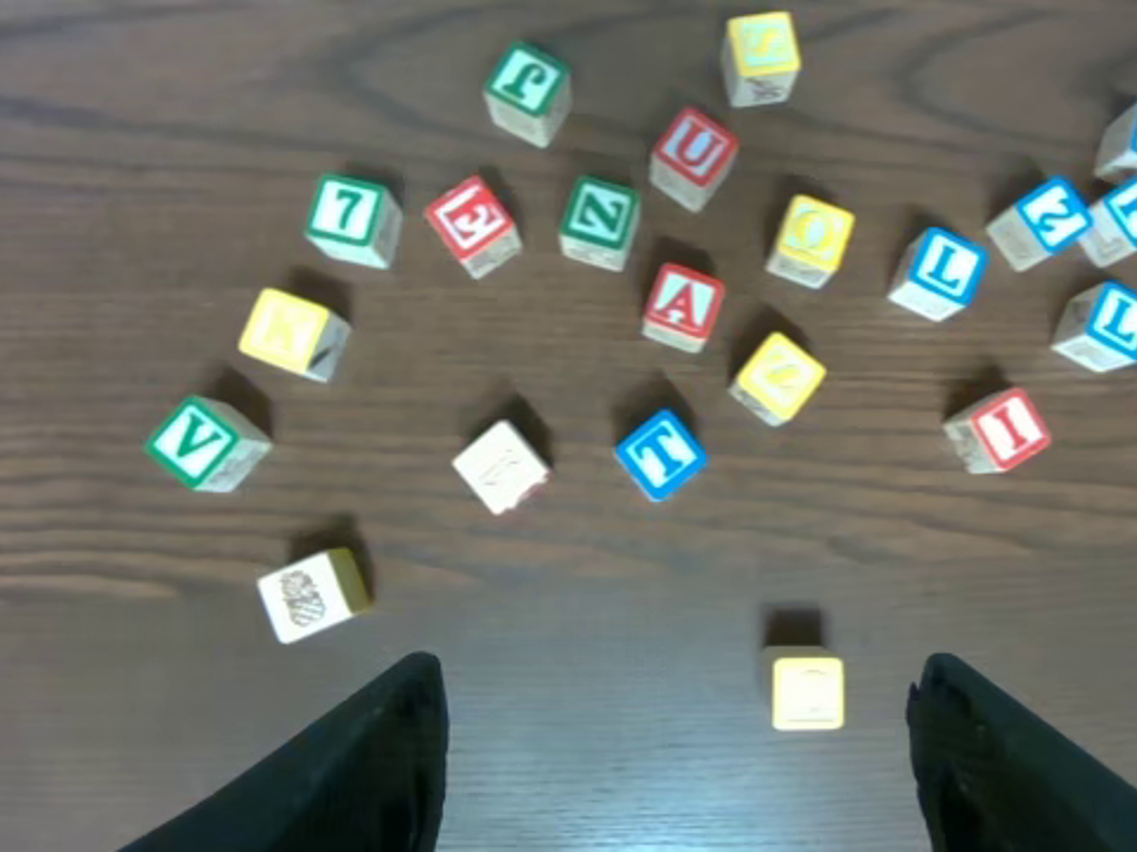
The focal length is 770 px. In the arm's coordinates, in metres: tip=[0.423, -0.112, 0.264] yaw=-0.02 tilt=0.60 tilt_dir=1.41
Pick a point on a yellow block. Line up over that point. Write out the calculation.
Yellow block: at (766, 46)
Where the gripper would land: (616, 578)
Gap right in the picture ≈ 0.066 m
Gap up in the picture ≈ 0.249 m
Picture right, in the arm's axes = (cos(yaw), sin(yaw)) = (cos(-0.02), sin(-0.02)) = (1.000, -0.020)
Picture up, in the arm's axes = (-sin(yaw), cos(yaw)) = (0.020, 1.000)
Move = gap right × picture right + gap up × picture up = 0.066 × (1.000, -0.020) + 0.249 × (0.020, 1.000) = (0.071, 0.248) m
Goal = tip + move = (0.423, -0.112) + (0.071, 0.248) = (0.494, 0.136) m
Length of the move = √(0.071² + 0.248²) = 0.258 m
Lined up before moving (within 0.02 m)? 0.258 ≥ 0.02, so no
